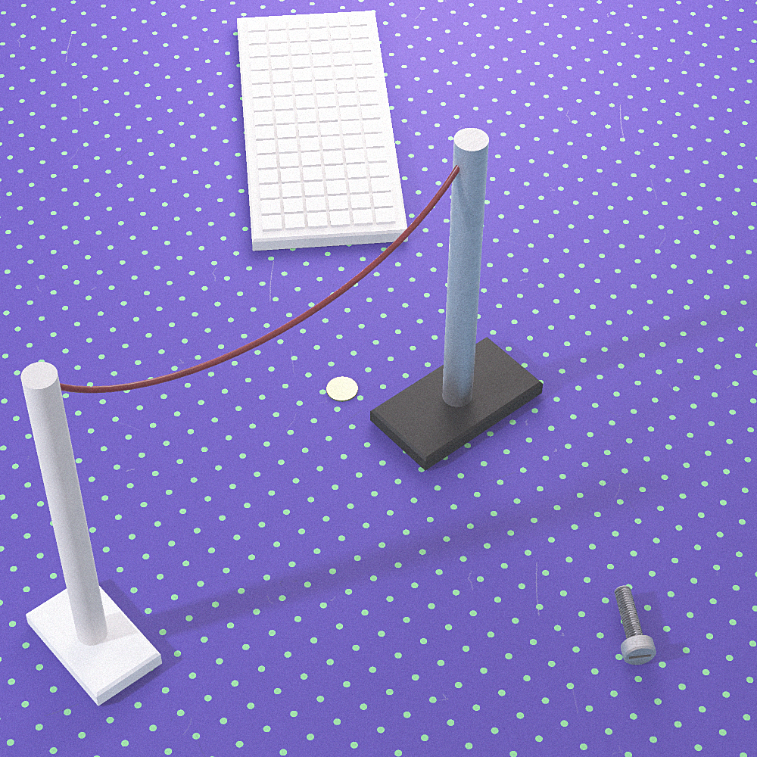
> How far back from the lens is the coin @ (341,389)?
It's about 1.41 meters away.
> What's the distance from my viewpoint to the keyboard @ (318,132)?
1.59 meters from the camera.
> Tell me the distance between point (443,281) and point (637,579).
Looks like 0.32 meters.
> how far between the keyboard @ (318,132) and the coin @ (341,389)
That's roughly 0.29 meters.
